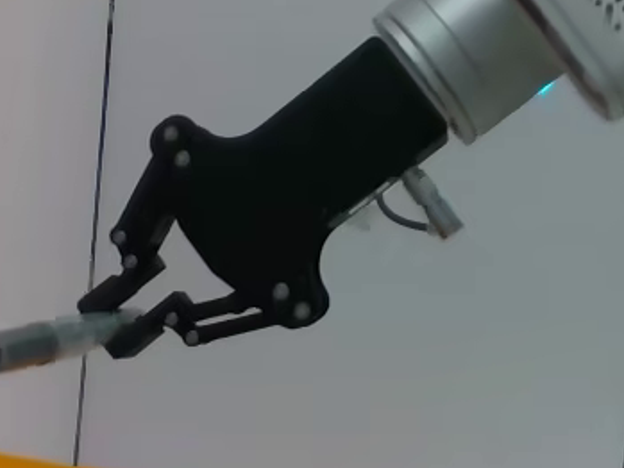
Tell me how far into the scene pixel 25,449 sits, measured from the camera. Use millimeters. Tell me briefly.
Relative to the camera, pixel 25,449 sits at a depth of 771mm.

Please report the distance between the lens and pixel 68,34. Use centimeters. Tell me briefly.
Along the camera's viewing axis, pixel 68,34 is 77.8cm out.

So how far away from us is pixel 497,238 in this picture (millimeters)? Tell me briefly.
The range from the camera to pixel 497,238 is 758mm.

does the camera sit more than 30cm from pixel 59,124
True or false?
true

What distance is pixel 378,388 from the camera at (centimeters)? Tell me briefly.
The estimated depth of pixel 378,388 from the camera is 77.8cm.

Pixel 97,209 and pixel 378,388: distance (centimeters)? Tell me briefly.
The 3D distance between pixel 97,209 and pixel 378,388 comes to 25.4cm.

